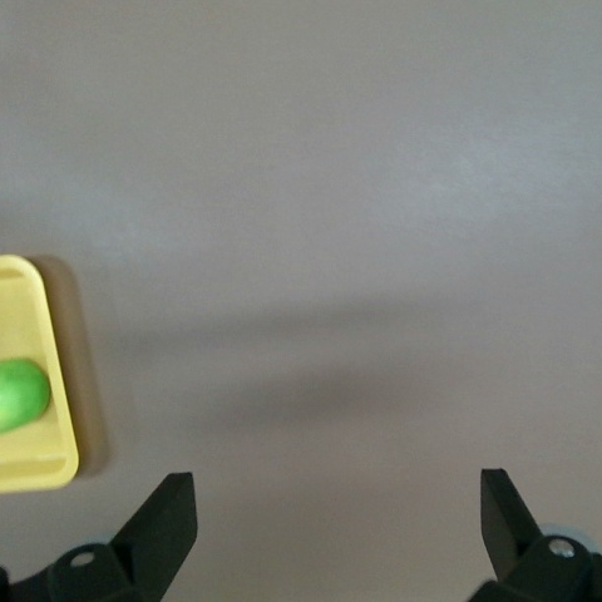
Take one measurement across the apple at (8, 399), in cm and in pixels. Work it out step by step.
True span ≈ 7.5 cm
Opposite edges: (8, 360), (8, 430)
Span in pixels = 430 - 360 = 70 px
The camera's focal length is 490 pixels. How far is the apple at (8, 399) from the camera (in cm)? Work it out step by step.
Distance from the camera = focal length * true span / span in pixels = 490 * 7.5 / 70 = 52.5 cm
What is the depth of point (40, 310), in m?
0.52
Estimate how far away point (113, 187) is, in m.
0.52
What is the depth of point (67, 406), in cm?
53.6
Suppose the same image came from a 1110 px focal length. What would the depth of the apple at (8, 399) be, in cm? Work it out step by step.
Distance from the camera = focal length * true span / span in pixels = 1110 * 7.5 / 70 = 118.9 cm
